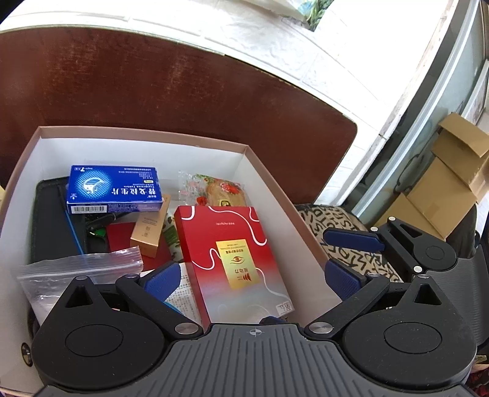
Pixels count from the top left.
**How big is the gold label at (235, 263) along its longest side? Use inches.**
2 inches.

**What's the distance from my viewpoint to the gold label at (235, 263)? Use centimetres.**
23 centimetres.

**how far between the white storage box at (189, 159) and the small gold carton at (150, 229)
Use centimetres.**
12 centimetres.

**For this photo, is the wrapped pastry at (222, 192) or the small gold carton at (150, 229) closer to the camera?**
The small gold carton.

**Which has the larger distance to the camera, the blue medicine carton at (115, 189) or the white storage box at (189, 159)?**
The white storage box.

